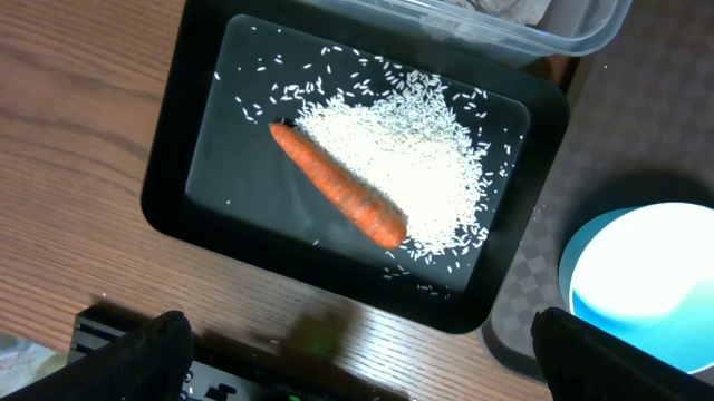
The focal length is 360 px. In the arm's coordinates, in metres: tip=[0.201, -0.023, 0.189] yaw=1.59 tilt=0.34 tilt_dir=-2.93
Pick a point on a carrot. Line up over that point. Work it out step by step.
Carrot: at (363, 206)
Going straight down, the gripper lands at: (374, 219)
Gap right in the image: about -0.009 m
Gap up in the image: about 0.009 m
Image right, in the arm's axes = (cos(yaw), sin(yaw)) = (cos(1.59), sin(1.59)) = (-0.019, 1.000)
Image up, in the arm's axes = (-sin(yaw), cos(yaw)) = (-1.000, -0.019)
Move = gap right * image right + gap up * image up = -0.009 * (-0.019, 1.000) + 0.009 * (-1.000, -0.019) = (-0.009, -0.009) m
New position = tip + move = (0.201, -0.023) + (-0.009, -0.009) = (0.192, -0.032) m
Distance to move = sqrt((-0.009)^2 + (-0.009)^2) = 0.013 m
Lined up to begin with (within 0.02 m)? 0.013 < 0.02, so yes
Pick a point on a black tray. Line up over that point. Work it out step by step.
Black tray: at (249, 228)
Going straight down, the gripper lands at: (374, 219)
Gap right in the image: about -0.105 m
Gap up in the image: about -0.015 m
Image right, in the arm's axes = (cos(yaw), sin(yaw)) = (cos(1.59), sin(1.59)) = (-0.019, 1.000)
Image up, in the arm's axes = (-sin(yaw), cos(yaw)) = (-1.000, -0.019)
Move = gap right * image right + gap up * image up = -0.105 * (-0.019, 1.000) + (-0.015) * (-1.000, -0.019) = (0.017, -0.105) m
New position = tip + move = (0.201, -0.023) + (0.017, -0.105) = (0.218, -0.128) m
Distance to move = sqrt(0.017^2 + (-0.105)^2) = 0.106 m
Lined up to begin with (within 0.02 m)? 0.106 >= 0.02, so no
